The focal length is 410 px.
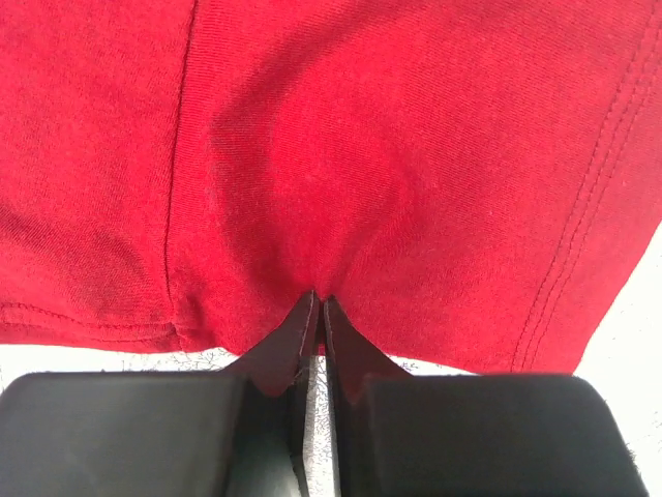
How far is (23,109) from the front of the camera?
121 millimetres

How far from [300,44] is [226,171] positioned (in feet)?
0.142

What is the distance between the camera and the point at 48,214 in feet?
0.442

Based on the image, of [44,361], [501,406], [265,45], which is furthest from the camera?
[44,361]

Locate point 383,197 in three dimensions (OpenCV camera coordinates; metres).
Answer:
(0.020, -0.018, 0.132)

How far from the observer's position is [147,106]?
12.2 centimetres

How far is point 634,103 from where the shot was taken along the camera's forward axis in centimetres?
11.5

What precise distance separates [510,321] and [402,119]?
0.272 feet

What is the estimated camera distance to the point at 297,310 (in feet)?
0.401

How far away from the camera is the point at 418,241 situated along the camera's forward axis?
13.5 cm

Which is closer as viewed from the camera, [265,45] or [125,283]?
[265,45]

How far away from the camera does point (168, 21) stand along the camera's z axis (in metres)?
0.112

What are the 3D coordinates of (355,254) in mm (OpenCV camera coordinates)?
(11, 1, 139)

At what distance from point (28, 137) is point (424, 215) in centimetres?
12.7

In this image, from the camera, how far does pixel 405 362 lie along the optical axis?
160 millimetres

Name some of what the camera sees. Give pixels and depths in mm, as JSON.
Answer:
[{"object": "fabric", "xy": [392, 156], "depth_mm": 127}]

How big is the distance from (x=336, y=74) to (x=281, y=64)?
16mm

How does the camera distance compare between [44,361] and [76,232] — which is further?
[44,361]
